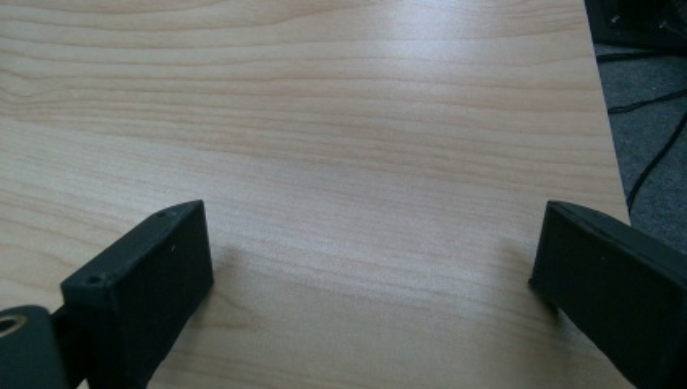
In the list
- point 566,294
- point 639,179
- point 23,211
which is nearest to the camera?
point 566,294

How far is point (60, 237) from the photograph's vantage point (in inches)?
4.13

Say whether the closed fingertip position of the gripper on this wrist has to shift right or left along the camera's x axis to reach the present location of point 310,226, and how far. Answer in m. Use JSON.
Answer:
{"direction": "left", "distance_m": 0.019}

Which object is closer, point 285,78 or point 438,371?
point 438,371

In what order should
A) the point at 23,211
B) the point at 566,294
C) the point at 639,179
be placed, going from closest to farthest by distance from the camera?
the point at 566,294
the point at 23,211
the point at 639,179

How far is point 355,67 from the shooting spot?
0.14 m

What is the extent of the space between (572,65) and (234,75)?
0.434 feet

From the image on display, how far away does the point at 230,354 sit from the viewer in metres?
0.09

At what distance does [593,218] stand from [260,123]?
0.10 meters

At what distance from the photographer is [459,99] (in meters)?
0.13

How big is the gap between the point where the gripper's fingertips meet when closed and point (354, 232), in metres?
0.009

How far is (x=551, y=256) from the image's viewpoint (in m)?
0.08

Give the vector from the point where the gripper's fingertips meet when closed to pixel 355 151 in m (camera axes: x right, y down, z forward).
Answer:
(-0.004, -0.023, 0.007)

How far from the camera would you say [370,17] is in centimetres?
14.9

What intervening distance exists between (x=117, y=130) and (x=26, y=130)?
0.105ft

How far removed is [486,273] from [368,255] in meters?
0.03

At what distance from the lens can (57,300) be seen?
9.6cm

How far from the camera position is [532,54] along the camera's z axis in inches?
5.51

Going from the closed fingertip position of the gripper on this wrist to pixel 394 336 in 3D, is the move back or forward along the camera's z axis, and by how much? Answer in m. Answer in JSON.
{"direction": "back", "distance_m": 0.019}

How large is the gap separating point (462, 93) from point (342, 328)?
0.307 feet

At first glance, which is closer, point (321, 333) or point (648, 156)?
point (321, 333)

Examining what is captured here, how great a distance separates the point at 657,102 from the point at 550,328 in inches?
52.19

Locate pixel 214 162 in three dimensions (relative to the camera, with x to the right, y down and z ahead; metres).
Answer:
(-0.042, -0.011, 0.117)

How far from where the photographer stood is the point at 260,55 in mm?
139

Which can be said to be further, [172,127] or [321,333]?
[172,127]

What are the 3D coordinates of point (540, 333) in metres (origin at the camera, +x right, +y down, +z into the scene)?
(0.053, 0.037, 0.093)

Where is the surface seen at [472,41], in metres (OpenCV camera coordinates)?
(0.053, -0.063, 0.143)
